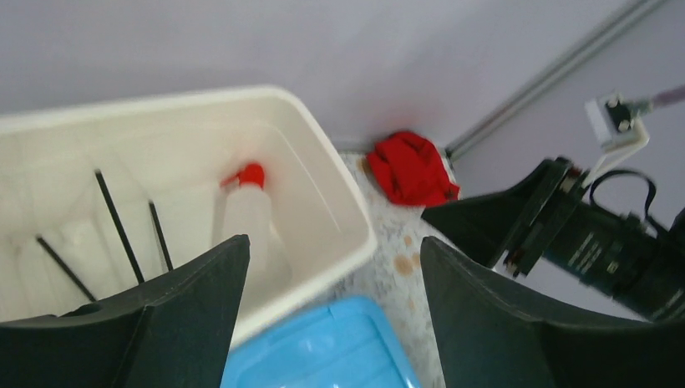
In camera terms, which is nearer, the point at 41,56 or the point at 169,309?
the point at 169,309

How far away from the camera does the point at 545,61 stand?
68.6 centimetres

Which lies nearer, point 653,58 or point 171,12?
point 171,12

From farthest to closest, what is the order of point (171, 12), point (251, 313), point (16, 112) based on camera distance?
point (16, 112)
point (171, 12)
point (251, 313)

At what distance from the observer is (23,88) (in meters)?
0.408

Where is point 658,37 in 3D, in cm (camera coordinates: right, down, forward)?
(51.6, -25.5, 58.4)

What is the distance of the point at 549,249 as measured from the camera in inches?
10.93

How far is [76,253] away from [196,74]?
0.845ft

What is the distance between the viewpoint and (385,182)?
676mm

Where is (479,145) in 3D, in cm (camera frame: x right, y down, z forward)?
(32.8, -11.5, 86.2)

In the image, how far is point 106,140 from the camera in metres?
0.340

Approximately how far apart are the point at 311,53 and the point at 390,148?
26.7 centimetres

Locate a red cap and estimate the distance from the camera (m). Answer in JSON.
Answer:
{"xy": [252, 175], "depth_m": 0.504}

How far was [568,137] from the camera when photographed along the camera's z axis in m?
0.697

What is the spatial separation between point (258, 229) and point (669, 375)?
0.504 meters

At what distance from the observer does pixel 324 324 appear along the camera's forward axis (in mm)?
469

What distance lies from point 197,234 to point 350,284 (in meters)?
0.238

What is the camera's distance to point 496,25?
55.1 centimetres
